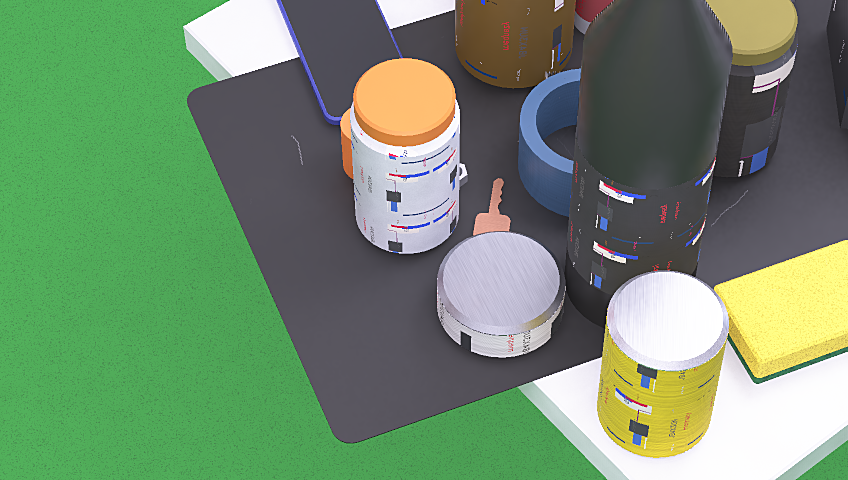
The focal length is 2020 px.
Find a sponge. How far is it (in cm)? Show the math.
Pixel: (789, 313)
Edge pixels: (778, 263), (813, 363)
Size in the image = sqrt((813 - 778)^2 + (363 - 263)^2) = 106 px
True size: about 7.2 cm
Distance = focal length * true size / size in the image = 2020 * 7.2 / 106 = 137.2 cm
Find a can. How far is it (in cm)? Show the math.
Pixel: (661, 363)
Edge pixels: (602, 357), (720, 371)
Size in the image = sqrt((720 - 602)^2 + (371 - 357)^2) = 119 px
True size: about 7.2 cm
Distance = focal length * true size / size in the image = 2020 * 7.2 / 119 = 122.2 cm
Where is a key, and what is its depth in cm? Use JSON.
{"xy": [493, 215], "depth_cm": 140.7}
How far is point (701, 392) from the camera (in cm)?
123.9
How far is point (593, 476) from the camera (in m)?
2.01
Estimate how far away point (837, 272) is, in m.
1.35
